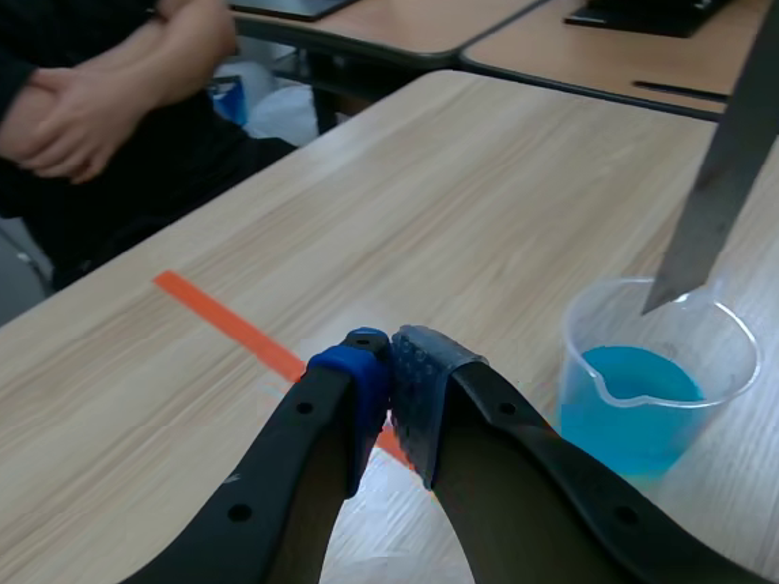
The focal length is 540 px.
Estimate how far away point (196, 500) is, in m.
0.34
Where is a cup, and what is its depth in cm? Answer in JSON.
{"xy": [647, 379], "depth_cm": 33.1}
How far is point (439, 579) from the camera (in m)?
0.29
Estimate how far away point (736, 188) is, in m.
0.21
